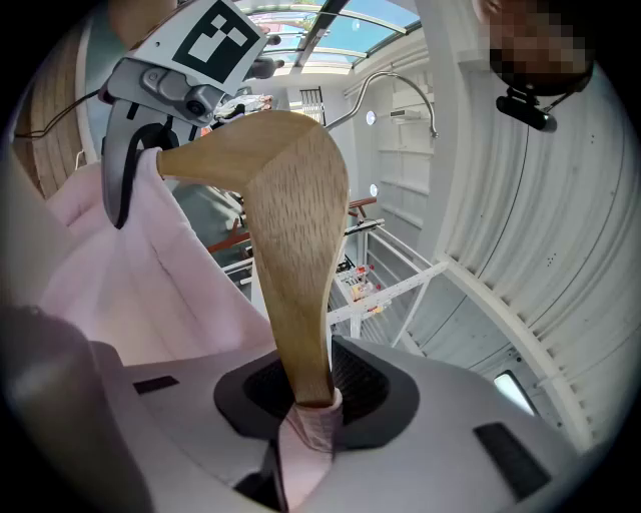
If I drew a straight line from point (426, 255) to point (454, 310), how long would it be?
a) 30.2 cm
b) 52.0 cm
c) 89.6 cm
c
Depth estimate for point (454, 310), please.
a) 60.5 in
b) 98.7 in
a
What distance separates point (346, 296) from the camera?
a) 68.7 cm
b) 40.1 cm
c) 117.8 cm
a
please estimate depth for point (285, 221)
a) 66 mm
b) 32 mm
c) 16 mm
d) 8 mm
a
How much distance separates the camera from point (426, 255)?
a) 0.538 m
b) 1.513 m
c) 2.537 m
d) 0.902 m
b
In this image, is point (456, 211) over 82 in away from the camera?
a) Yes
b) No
b
